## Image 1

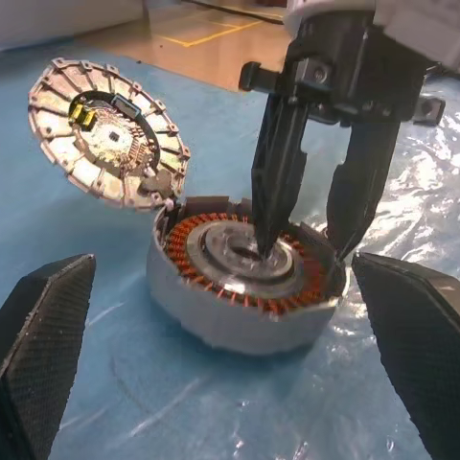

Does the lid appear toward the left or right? left
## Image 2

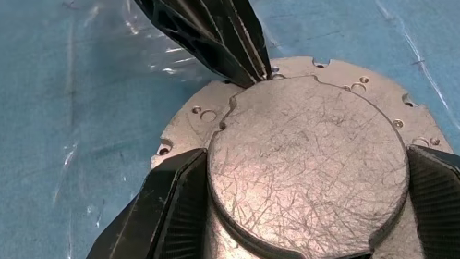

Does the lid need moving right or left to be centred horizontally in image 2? left
